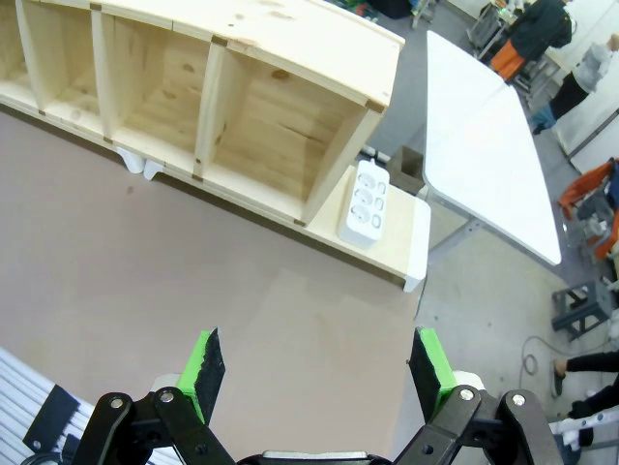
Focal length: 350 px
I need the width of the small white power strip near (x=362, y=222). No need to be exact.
About 7 centimetres
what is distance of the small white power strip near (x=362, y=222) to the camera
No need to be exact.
About 60 centimetres
